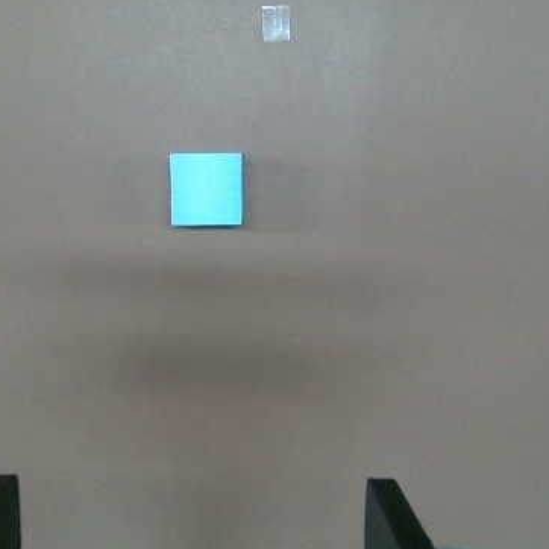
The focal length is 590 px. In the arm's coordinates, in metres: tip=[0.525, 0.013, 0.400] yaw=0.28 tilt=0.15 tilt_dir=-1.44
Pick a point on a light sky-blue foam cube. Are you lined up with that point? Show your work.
Light sky-blue foam cube: pixel (205, 178)
Going straight down, the gripper lands at: (230, 230)
Gap right in the image ≈ -0.019 m
Gap up in the image ≈ 0.054 m
Image right, in the arm's axes = (cos(yaw), sin(yaw)) = (cos(0.28), sin(0.28)) = (0.961, 0.276)
Image up, in the arm's axes = (-sin(yaw), cos(yaw)) = (-0.276, 0.961)
Move = gap right * image right + gap up * image up = -0.019 * (0.961, 0.276) + 0.054 * (-0.276, 0.961) = (-0.033, 0.047) m
New position = tip + move = (0.525, 0.013) + (-0.033, 0.047) = (0.492, 0.060) m
Length of the move = sqrt((-0.033)^2 + 0.047^2) = 0.057 m
Lined up (within 0.02 m)? 0.057 >= 0.02, so no
